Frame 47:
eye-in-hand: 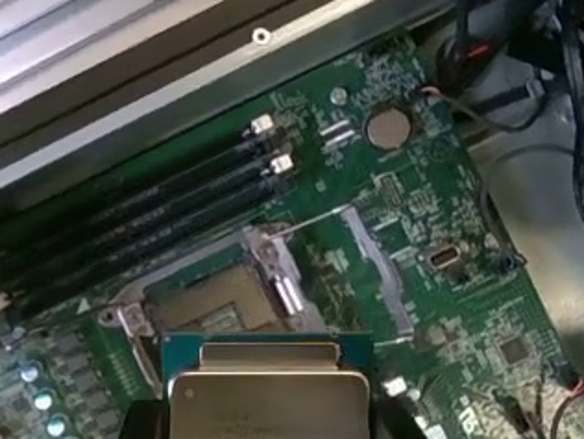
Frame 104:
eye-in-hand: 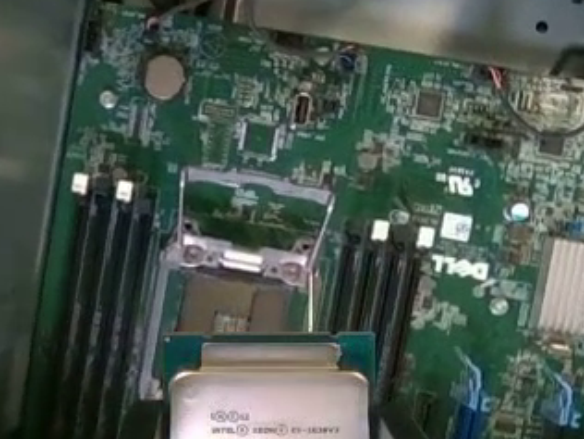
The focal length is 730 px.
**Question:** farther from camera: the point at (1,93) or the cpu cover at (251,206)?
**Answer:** cpu cover at (251,206)

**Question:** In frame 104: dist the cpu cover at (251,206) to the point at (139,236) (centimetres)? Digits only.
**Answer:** 5.4

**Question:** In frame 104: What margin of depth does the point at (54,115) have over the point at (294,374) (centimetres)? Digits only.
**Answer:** 17.2

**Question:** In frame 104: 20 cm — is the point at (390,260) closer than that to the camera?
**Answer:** No

